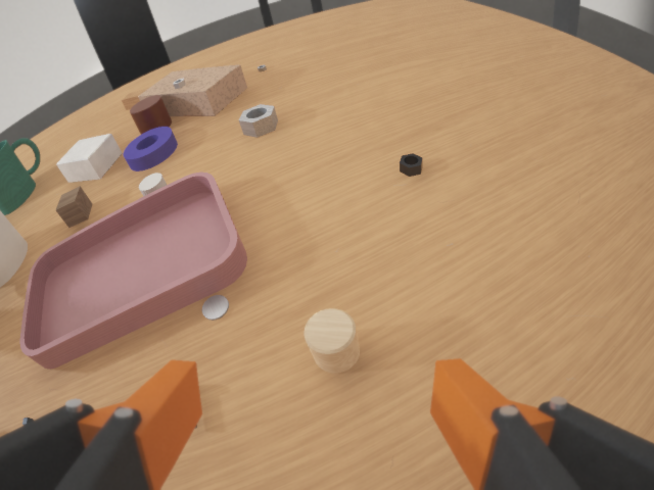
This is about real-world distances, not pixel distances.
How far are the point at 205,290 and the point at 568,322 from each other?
0.251 m

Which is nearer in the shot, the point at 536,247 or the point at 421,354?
the point at 421,354

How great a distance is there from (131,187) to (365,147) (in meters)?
0.268

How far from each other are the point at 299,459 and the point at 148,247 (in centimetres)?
22.5

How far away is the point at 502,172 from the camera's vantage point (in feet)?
0.991

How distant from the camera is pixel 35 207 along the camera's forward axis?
16.30 inches

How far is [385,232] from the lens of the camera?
0.277m

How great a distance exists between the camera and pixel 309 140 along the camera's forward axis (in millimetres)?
379

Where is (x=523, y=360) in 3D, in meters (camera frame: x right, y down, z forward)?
(0.117, 0.069, 0.192)

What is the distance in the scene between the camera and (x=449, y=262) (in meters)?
0.249

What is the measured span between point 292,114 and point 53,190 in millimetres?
364

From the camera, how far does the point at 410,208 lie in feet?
0.949

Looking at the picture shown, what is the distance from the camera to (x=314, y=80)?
487mm

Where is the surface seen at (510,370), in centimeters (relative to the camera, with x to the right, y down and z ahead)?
(10.8, 7.3, 19.0)

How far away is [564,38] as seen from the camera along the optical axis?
1.731 feet

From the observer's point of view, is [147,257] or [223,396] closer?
[223,396]
